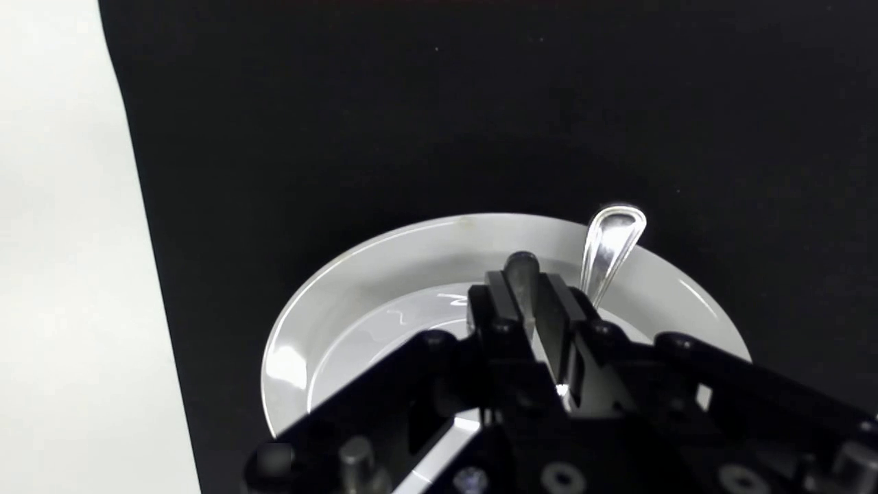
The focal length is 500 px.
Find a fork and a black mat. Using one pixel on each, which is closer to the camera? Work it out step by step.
Fork: pixel (614, 237), depth: about 18.6 cm
Black mat: pixel (343, 123), depth: about 21.3 cm
Depths: 18.6 < 21.3
Answer: fork
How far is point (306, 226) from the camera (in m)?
0.24
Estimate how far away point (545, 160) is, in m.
0.21
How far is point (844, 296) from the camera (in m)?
0.22
